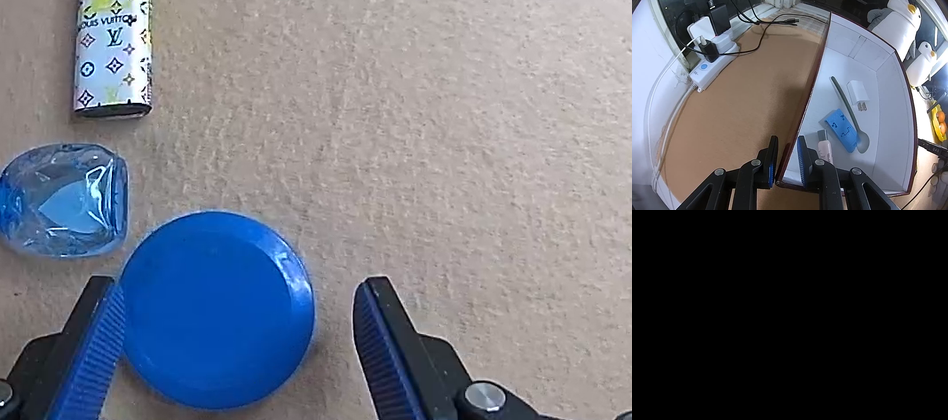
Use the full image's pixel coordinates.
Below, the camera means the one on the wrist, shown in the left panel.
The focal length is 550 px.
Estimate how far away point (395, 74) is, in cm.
15.1
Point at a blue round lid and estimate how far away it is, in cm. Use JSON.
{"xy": [219, 309], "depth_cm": 12.8}
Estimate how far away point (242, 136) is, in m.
0.152
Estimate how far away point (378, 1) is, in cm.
15.8
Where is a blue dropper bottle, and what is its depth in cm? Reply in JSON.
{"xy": [57, 198], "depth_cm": 14.1}
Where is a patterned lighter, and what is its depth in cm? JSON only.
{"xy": [117, 3], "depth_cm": 15.6}
